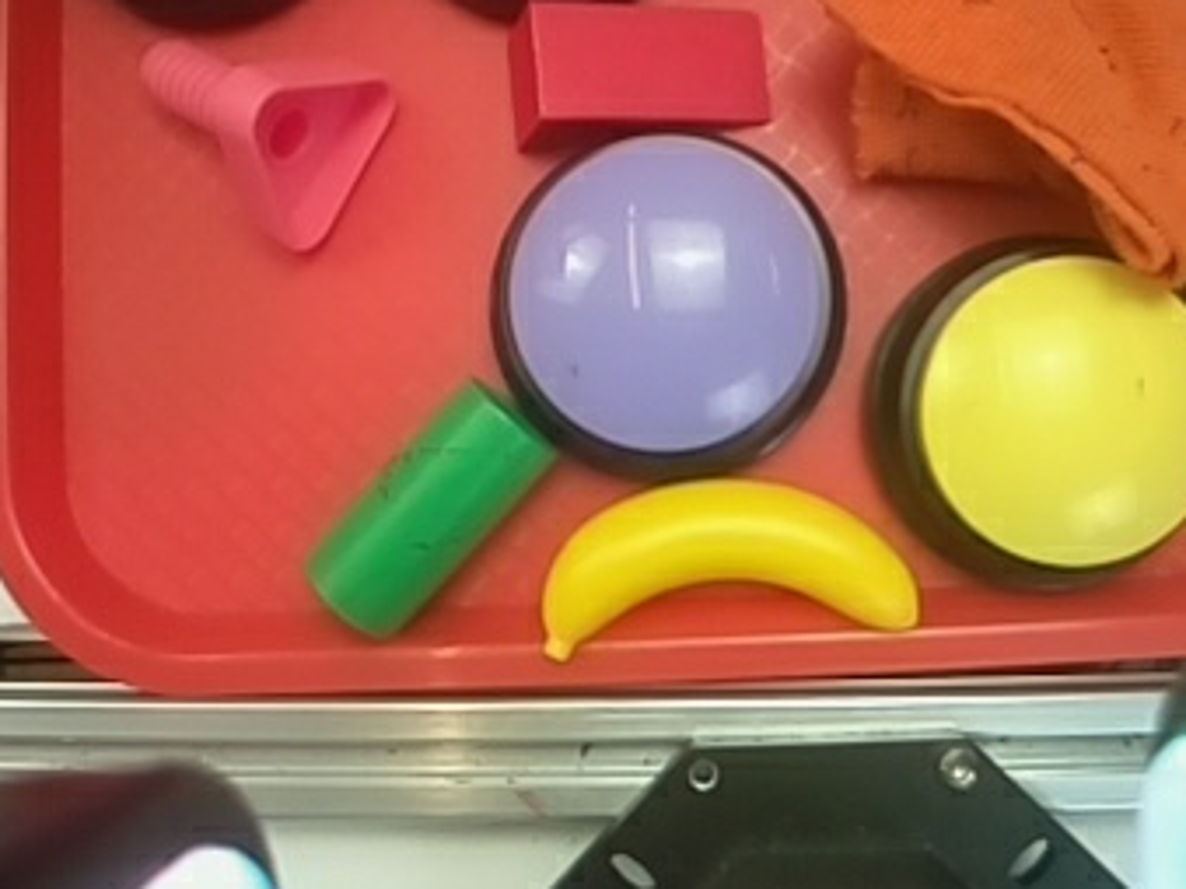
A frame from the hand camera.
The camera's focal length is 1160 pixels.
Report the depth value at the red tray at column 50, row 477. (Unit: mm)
280mm from the camera.
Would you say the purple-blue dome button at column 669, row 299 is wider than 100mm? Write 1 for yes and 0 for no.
0
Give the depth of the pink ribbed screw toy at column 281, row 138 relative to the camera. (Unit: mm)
It's roughly 271mm from the lens.
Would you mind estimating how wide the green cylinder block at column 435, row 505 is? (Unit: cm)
2.8cm or so.
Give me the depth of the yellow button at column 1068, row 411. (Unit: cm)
Looks like 25.7cm.
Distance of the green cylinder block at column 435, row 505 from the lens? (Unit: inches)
10.3in or so.
